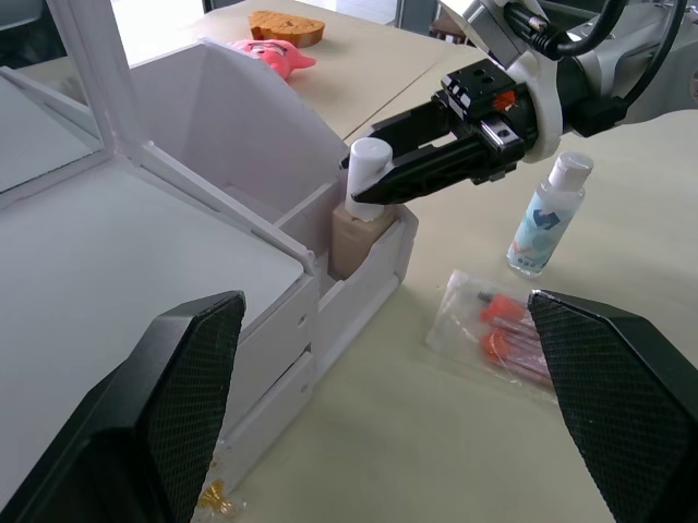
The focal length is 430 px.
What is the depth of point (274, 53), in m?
0.51
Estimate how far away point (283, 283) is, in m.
0.17
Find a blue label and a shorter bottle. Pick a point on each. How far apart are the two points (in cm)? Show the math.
Blue label: at (543, 223), depth ≈ 31.2 cm
Shorter bottle: at (558, 196), depth ≈ 29.6 cm
Difference across the image ≈ 1.8 cm
Depth difference = 31.2 - 29.6 = 1.6 cm
Total distance = sqrt(difference across the image^2 + depth difference^2) = sqrt(1.8^2 + 1.6^2) = 2.4 cm
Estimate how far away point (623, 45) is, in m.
0.24
